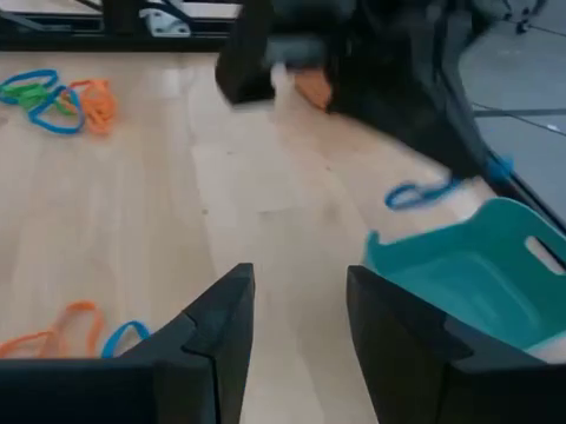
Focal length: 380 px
from the fingertips, is the teal basket at column 500, row 283 under 14 cm away
(Y/N)

N

